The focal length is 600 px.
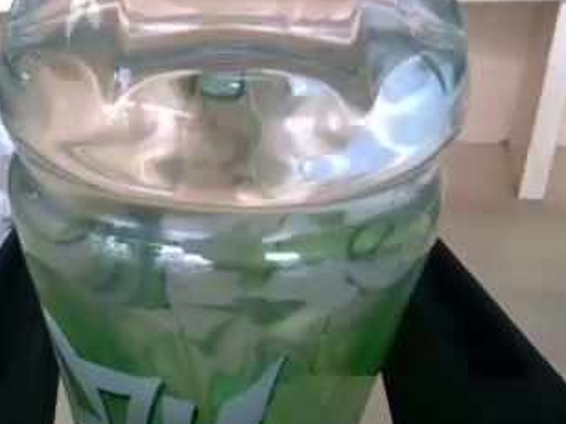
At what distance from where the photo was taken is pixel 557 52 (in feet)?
1.58

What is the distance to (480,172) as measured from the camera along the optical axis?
57.6 cm

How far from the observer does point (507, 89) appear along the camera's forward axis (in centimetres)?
60.0

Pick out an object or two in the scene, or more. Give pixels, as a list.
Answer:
- bottle [220,203]

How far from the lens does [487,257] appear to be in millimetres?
466

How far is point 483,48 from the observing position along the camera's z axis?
584 millimetres

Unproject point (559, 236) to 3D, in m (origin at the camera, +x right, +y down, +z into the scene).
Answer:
(0.200, 0.019, 0.487)

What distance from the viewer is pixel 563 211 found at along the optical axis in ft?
1.69

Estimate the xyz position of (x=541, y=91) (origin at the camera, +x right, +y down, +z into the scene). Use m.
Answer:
(0.192, -0.092, 0.501)

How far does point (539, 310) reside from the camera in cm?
41.9

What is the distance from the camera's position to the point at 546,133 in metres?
0.51
